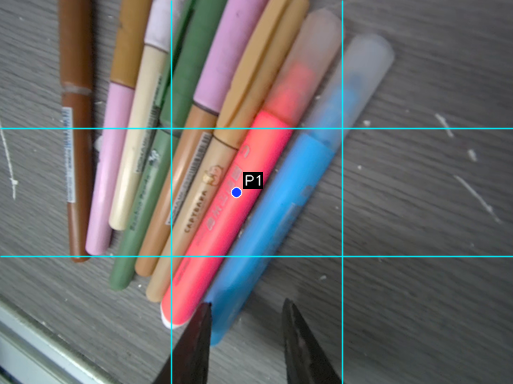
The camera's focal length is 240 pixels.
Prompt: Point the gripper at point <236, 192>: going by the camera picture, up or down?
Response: The answer is up.

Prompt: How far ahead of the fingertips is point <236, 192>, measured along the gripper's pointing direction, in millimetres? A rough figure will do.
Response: That'd be 20 mm.

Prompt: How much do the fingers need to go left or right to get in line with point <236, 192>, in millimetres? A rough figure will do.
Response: 4 mm left or so.

